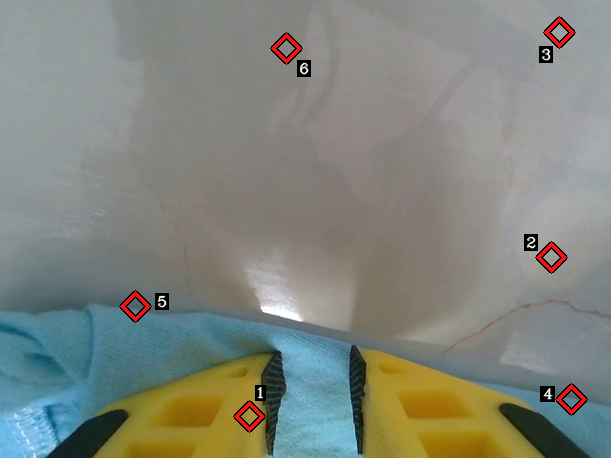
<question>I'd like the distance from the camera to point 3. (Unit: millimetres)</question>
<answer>71 millimetres</answer>
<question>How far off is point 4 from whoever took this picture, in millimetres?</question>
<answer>123 millimetres</answer>
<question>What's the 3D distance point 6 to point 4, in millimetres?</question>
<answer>139 millimetres</answer>
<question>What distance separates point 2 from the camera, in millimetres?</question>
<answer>97 millimetres</answer>
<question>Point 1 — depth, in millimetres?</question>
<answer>66 millimetres</answer>
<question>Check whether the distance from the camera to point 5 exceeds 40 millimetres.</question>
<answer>yes</answer>
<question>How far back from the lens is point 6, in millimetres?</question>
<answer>63 millimetres</answer>
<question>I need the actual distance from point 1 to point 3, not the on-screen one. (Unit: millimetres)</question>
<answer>92 millimetres</answer>
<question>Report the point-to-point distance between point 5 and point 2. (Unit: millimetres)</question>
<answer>102 millimetres</answer>
